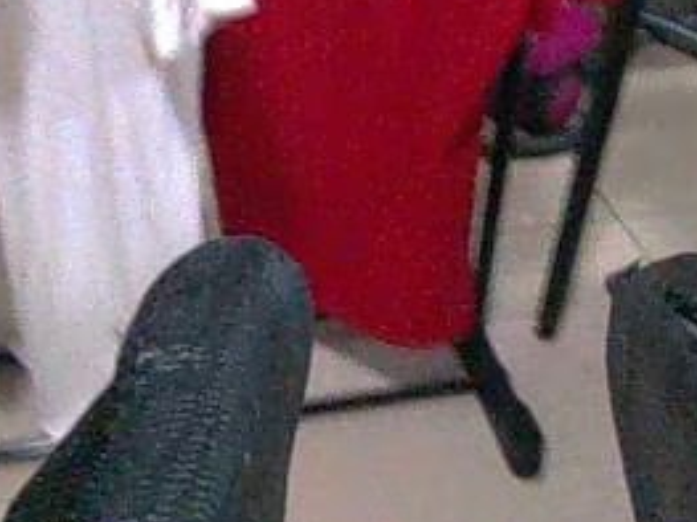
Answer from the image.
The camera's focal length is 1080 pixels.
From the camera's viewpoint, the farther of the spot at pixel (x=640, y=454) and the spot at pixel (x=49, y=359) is the spot at pixel (x=49, y=359).
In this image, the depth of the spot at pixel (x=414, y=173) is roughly 38.8 inches.
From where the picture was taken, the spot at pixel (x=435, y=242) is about 40.7 inches away.
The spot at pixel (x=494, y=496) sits 41.1 inches from the camera.
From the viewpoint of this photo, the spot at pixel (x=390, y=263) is 42.1 inches away.
